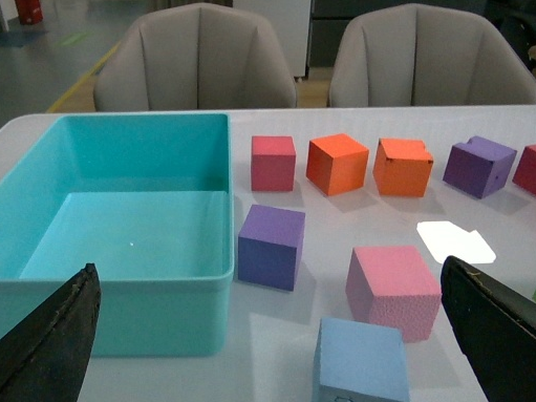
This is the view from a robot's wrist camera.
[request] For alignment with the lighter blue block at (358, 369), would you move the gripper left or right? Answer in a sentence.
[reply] Relative to the gripper, the lighter blue block at (358, 369) is on the right.
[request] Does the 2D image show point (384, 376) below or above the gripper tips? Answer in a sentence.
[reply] In the 2D image, point (384, 376) is below the gripper tips.
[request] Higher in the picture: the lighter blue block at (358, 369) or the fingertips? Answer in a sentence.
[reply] In the picture, the fingertips appear higher than the lighter blue block at (358, 369).
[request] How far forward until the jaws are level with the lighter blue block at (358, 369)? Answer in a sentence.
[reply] The approach-axis offset between the TCP and the lighter blue block at (358, 369) is 10.2 centimeters.
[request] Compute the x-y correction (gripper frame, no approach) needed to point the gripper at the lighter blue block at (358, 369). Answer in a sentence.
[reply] To line the gripper up with the lighter blue block at (358, 369) in its own frame, it should move 8.5 centimeters to the right and 18.9 centimeters down.
